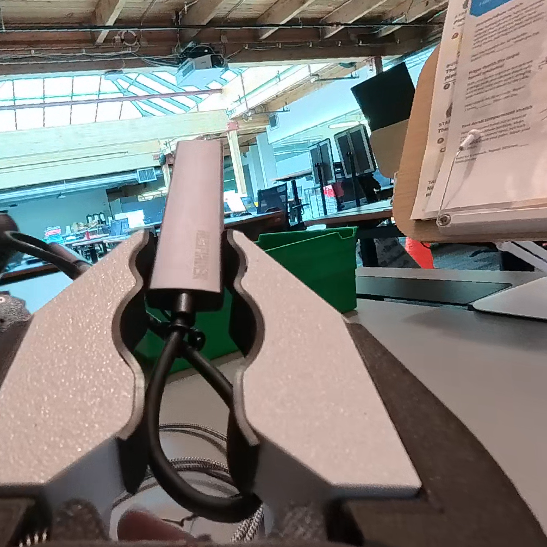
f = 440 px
Out of the surface at (435, 336) and the surface at (41, 384), closest to the camera is the surface at (41, 384).
Along the camera's viewing axis, the surface at (491, 28) is 484 mm out.
Taking depth into account, the surface at (57, 277) and the surface at (41, 384) are 1848 mm apart.
The surface at (405, 147) sits 525 mm from the camera.
